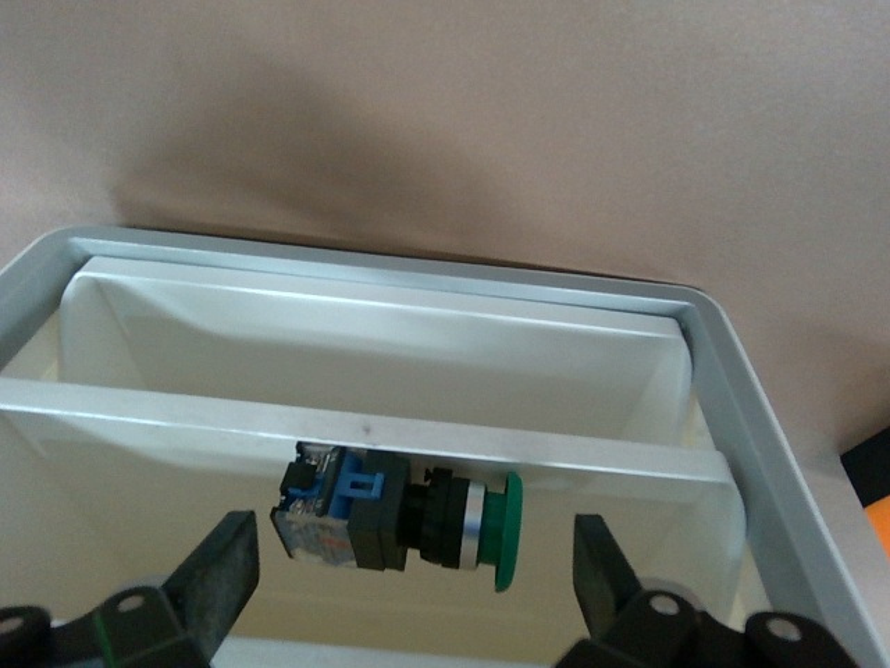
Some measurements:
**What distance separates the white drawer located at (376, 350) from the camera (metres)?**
About 0.246 m

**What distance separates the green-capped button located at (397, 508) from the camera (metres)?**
About 0.167 m

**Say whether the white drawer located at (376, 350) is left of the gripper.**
Yes

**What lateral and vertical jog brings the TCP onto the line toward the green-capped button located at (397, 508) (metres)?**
Left by 0.006 m, up by 0.010 m

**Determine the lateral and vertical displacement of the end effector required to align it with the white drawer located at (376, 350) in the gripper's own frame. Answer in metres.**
Left by 0.023 m, up by 0.050 m

